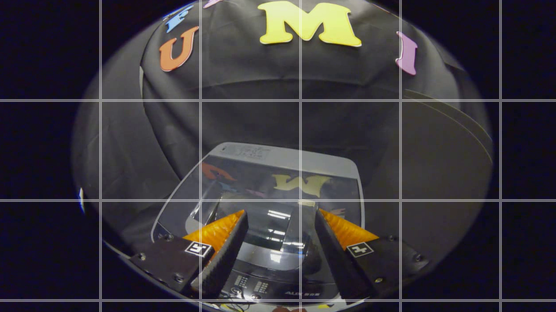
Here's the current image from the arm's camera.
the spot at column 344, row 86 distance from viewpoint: 42.7 cm
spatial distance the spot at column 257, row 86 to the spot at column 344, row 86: 33.9 cm
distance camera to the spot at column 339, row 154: 64.4 cm
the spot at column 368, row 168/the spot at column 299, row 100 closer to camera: The spot at column 299, row 100
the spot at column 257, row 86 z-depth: 49.8 cm
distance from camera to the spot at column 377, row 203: 61.2 cm
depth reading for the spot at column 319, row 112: 52.4 cm
